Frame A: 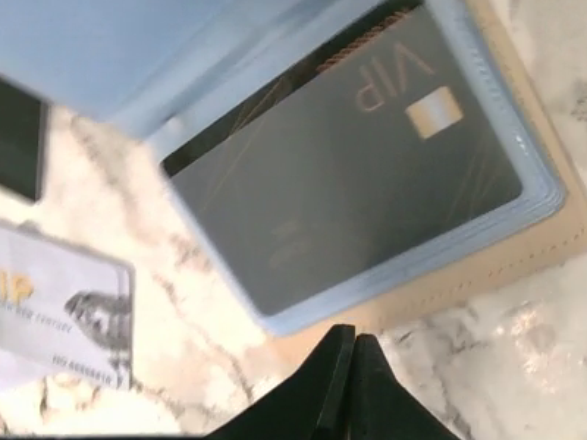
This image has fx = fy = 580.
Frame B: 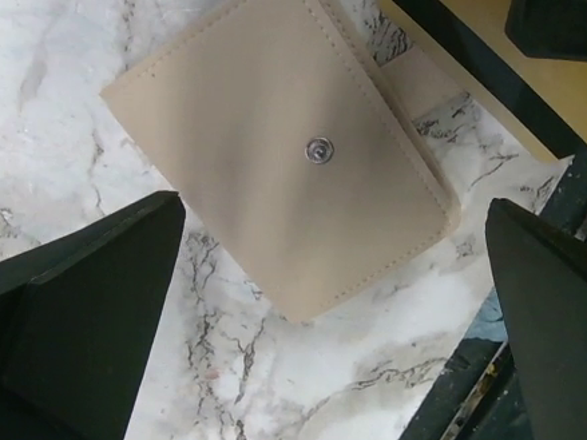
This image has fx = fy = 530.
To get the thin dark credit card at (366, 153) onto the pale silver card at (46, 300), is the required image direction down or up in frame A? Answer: down
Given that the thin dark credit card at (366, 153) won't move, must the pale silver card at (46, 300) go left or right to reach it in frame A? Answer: right
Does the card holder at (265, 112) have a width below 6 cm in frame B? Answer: no
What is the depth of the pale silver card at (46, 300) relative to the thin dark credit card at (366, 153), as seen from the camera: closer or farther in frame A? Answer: farther
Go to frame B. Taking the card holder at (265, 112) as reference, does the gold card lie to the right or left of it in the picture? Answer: right
